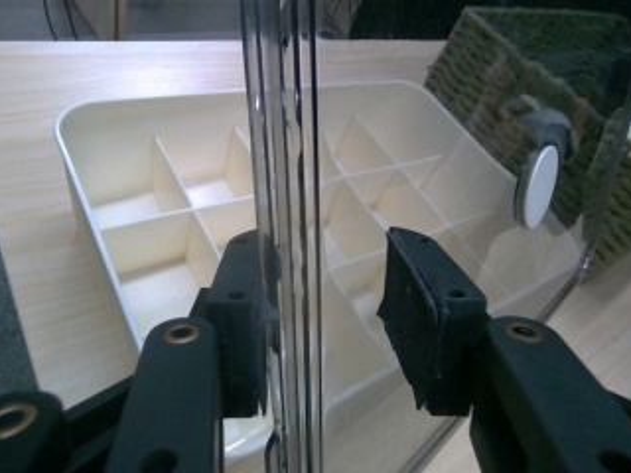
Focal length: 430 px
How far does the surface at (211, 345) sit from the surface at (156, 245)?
Estimated: 20 cm.
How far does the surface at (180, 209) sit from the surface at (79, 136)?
Estimated: 7 cm.
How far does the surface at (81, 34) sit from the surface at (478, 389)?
Estimated: 175 cm.
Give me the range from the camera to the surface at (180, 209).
The depth is 26 cm.
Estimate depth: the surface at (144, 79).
Around 37 cm.
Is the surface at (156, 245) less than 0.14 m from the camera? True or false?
false
